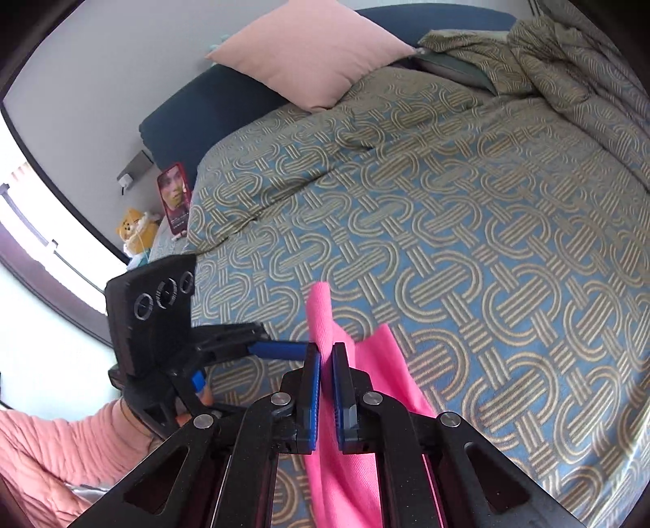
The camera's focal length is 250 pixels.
For this image, determine the depth of the dark headboard seen at (195, 110).
52.4 cm
Find the phone. Give the pixel, then the depth in cm.
(174, 199), 48.5 cm
